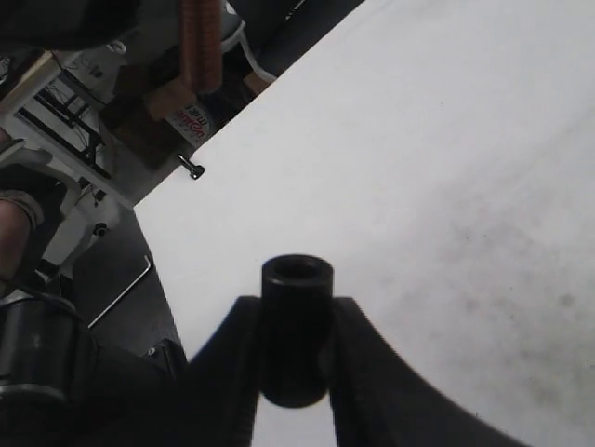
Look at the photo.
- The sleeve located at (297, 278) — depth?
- 10.5 centimetres.
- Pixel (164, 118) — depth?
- 206.2 centimetres.
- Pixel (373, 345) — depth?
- 9.1 centimetres.
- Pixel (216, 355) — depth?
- 8.6 centimetres.
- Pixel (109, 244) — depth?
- 67.2 centimetres.
